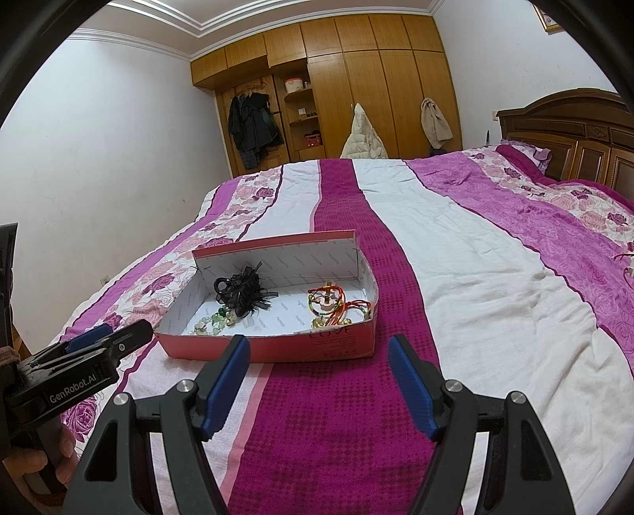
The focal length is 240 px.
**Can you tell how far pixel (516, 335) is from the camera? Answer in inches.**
7.9 inches

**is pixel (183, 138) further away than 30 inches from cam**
yes

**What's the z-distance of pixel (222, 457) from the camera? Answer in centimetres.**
15.5 centimetres

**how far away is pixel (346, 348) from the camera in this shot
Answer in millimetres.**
236 millimetres

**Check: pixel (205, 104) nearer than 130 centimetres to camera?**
no

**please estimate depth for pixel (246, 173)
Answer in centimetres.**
307.5 centimetres

